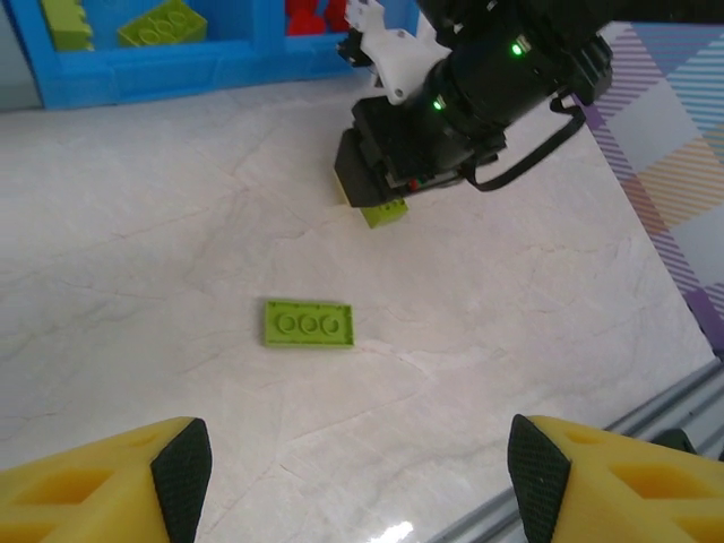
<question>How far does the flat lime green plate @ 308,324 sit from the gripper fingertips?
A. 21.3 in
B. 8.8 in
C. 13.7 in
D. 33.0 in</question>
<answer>B.</answer>
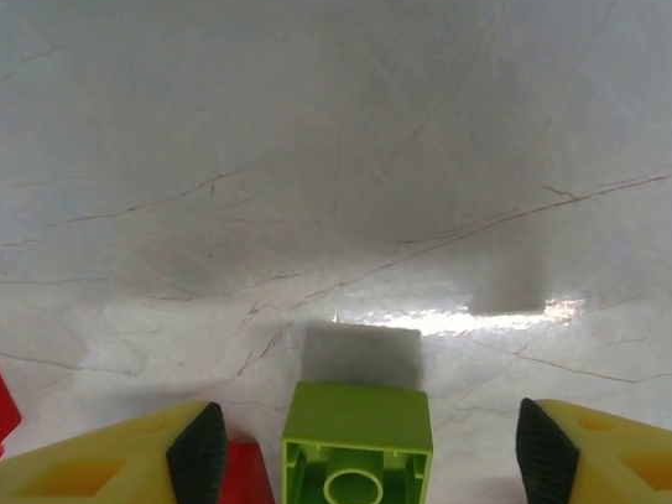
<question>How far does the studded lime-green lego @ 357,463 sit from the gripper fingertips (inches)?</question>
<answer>0.6 in</answer>
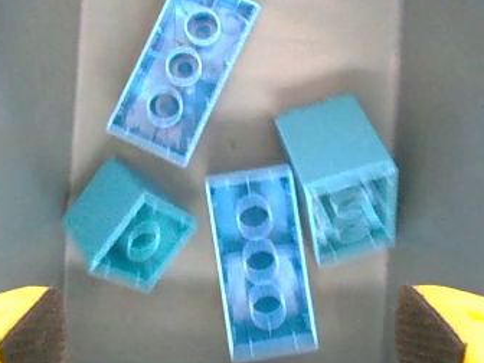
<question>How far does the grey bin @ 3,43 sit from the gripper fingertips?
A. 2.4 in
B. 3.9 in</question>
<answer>B.</answer>
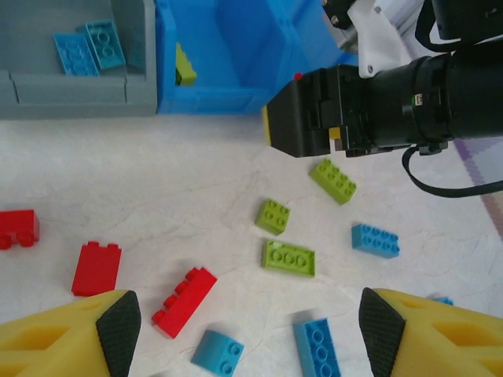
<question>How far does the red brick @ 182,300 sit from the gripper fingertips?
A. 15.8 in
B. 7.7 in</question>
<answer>B.</answer>
